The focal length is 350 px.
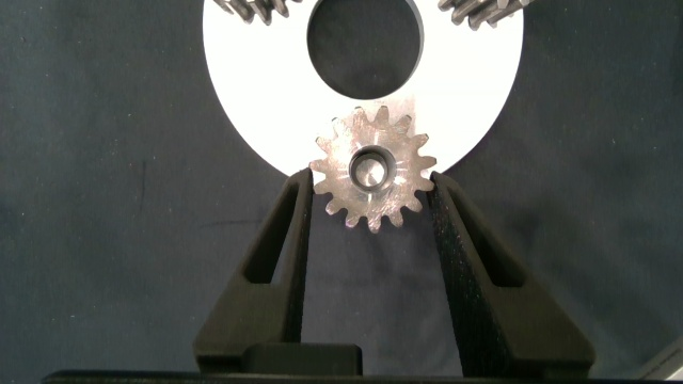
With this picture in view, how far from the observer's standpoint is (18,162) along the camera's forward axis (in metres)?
0.163

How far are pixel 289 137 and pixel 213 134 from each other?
3.7 cm

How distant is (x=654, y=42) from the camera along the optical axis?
16.4cm

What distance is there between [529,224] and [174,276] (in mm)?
187

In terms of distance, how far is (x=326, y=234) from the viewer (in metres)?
0.177

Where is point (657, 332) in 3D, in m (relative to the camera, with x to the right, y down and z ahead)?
(0.184, 0.082, 0.200)

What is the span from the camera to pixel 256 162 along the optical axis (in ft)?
0.548

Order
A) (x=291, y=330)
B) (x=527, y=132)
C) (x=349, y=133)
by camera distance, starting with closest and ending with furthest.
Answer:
(x=291, y=330) → (x=349, y=133) → (x=527, y=132)

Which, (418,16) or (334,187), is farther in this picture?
(418,16)

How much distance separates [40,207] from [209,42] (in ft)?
0.385

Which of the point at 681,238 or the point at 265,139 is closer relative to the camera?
the point at 265,139

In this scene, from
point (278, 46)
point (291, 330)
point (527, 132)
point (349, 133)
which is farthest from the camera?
point (527, 132)

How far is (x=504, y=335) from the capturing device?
6.7 centimetres

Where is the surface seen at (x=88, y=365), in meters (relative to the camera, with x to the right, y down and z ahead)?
(-0.138, 0.095, 0.187)

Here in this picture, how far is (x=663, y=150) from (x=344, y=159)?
176mm

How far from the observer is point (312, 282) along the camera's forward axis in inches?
7.20

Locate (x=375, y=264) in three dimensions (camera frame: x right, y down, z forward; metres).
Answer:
(0.018, 0.038, 0.182)

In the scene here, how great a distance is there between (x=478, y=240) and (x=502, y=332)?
3.1 cm

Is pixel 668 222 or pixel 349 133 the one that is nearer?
pixel 349 133

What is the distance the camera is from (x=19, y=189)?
165mm

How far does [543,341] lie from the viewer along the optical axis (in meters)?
0.066

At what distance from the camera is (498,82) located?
0.512 feet

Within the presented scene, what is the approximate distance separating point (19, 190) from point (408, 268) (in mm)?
196
